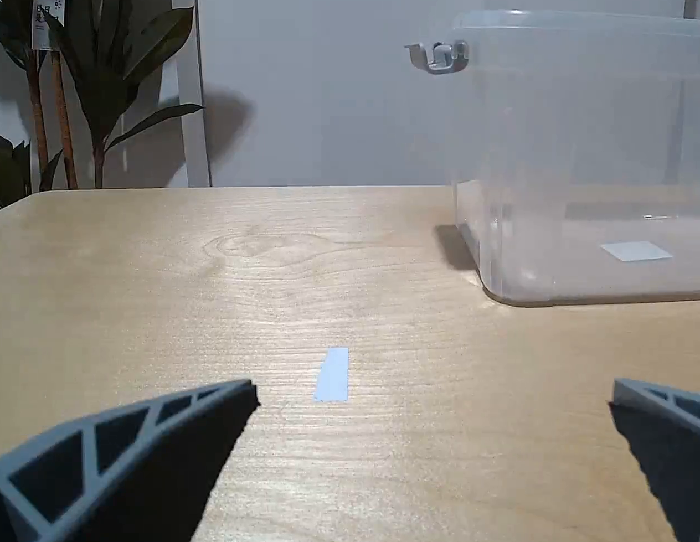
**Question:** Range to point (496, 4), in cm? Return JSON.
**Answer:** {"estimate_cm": 131.9}

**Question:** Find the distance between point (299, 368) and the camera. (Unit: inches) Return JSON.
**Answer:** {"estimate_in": 10.4}

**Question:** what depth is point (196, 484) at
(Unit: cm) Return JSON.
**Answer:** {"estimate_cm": 9.5}

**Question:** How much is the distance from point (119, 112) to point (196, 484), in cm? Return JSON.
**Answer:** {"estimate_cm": 133.0}

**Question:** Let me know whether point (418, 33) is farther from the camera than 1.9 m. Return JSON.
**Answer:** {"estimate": false}

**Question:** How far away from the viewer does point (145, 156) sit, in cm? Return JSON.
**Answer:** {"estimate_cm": 142.7}

